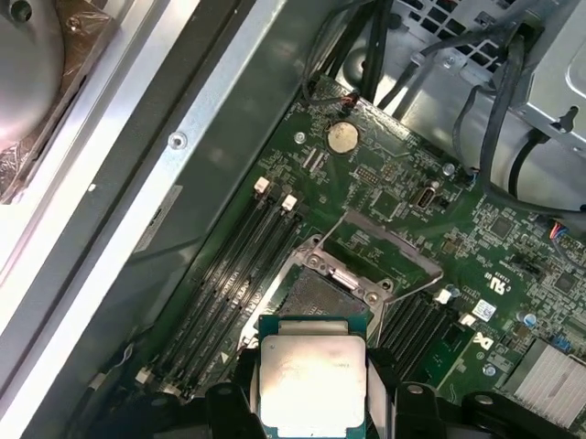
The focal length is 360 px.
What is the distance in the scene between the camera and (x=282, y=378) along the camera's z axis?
0.147 metres

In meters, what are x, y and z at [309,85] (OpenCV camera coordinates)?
(0.012, -0.090, 0.232)

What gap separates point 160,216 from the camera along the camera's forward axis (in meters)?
0.138

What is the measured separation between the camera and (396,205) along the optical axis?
0.802 ft

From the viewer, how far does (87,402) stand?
20.7cm

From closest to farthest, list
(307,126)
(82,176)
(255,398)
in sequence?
(255,398) < (307,126) < (82,176)

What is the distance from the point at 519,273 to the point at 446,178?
0.082 m

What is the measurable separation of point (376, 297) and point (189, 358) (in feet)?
0.441

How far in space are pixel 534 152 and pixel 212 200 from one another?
0.735ft

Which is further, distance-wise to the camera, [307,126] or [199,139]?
[307,126]

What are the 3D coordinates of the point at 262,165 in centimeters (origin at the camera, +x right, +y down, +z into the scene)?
(-2.0, -4.0, 24.4)

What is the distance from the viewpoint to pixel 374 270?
24.7 cm

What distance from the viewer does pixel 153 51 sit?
26.4cm

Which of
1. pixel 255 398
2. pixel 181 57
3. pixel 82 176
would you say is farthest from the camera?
pixel 82 176

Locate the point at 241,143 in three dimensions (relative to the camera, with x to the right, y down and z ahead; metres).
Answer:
(-0.026, -0.042, 0.186)

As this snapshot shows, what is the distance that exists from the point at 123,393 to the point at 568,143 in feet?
1.012

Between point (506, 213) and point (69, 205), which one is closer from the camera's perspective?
point (506, 213)

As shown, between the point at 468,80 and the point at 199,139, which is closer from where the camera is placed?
the point at 199,139

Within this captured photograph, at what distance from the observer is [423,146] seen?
23.9cm

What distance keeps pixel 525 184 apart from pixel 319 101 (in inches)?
6.22

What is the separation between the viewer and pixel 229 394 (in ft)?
0.363

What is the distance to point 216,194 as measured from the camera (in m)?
0.207

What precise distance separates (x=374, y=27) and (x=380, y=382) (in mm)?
226
